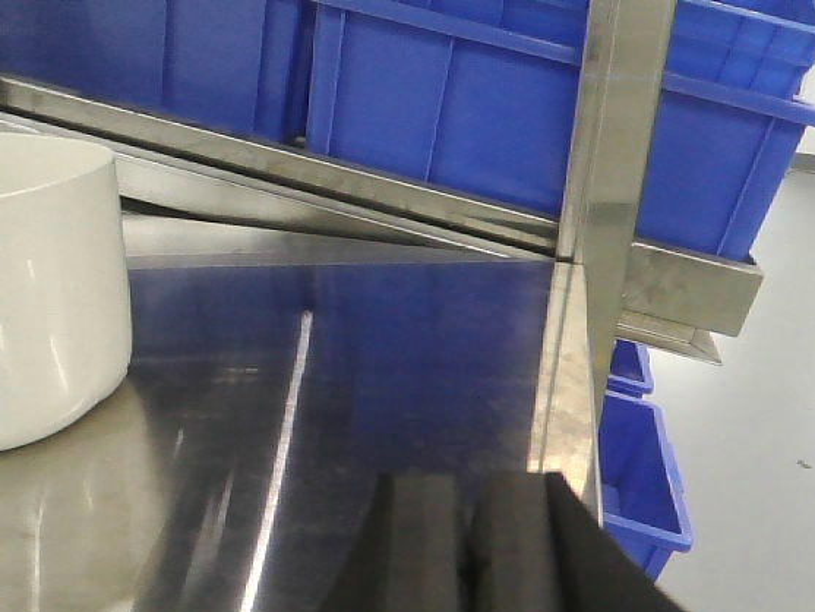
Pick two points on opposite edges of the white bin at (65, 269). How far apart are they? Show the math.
True span ~ 14.2 cm
Opposite edges: (65, 139), (65, 426)
Span in pixels = 426 - 139 = 287 px
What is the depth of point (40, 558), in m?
0.278
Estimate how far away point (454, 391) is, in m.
0.416
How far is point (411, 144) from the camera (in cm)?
65.8
